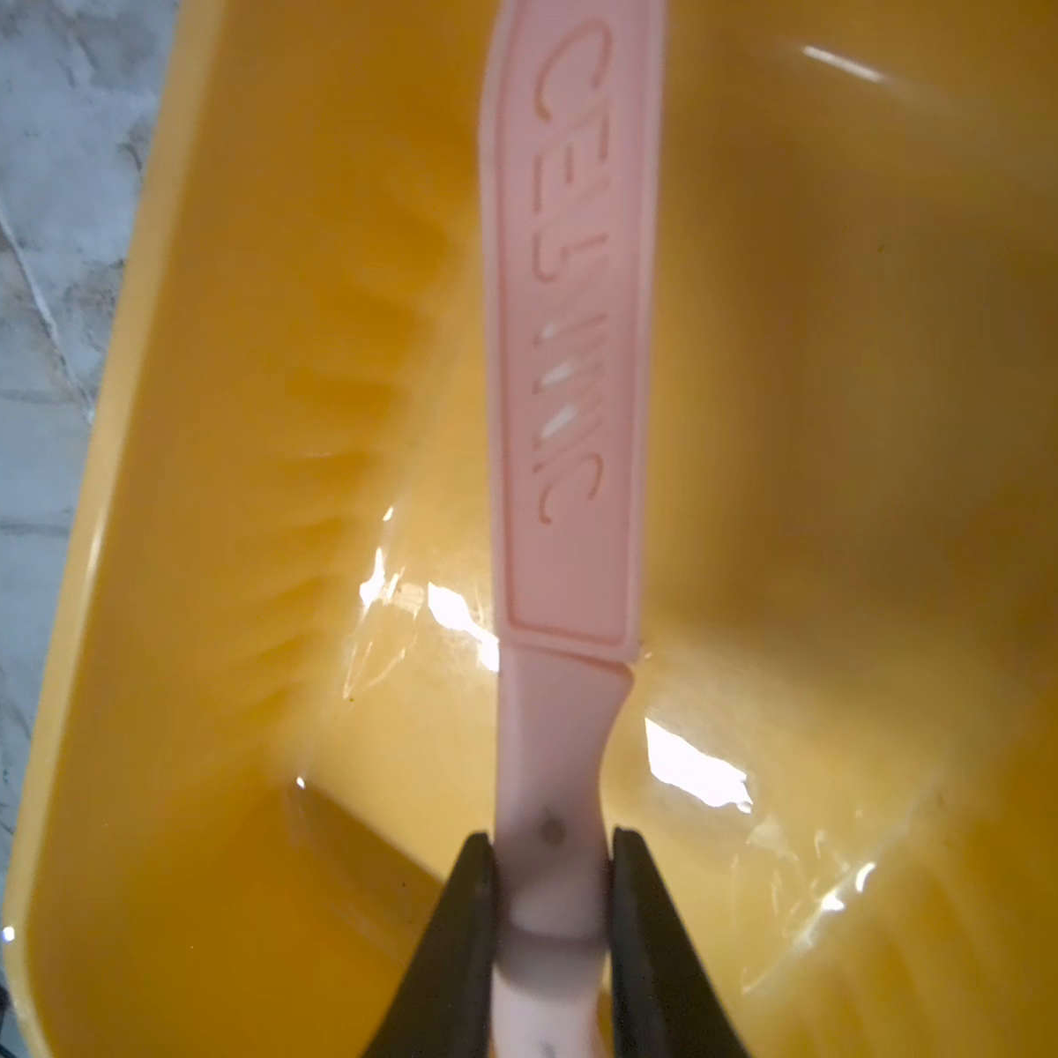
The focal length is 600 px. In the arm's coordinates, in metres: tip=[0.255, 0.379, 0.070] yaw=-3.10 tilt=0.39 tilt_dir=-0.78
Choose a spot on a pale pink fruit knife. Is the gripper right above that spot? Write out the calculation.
Pale pink fruit knife: pixel (569, 368)
Spot straight below the gripper: (559, 866)
Error right in the image ≈ 0.005 m
Error up in the image ≈ 0.071 m
Image right, in the arm's axes = (cos(yaw), sin(yaw)) = (cos(-3.10), sin(-3.10)) = (-0.999, -0.042)
Image up, in the arm's axes = (-sin(yaw), cos(yaw)) = (0.042, -0.999)
Move = error right × image right + error up × image up = 0.005 × (-0.999, -0.042) + 0.071 × (0.042, -0.999) = (-0.002, -0.071) m
New position = tip + move = (0.255, 0.379) + (-0.002, -0.071) = (0.253, 0.308) m
Distance to move = √((-0.002)² + (-0.071)²) = 0.071 m
Lined up (within 0.02 m)? 0.071 ≥ 0.02, so no
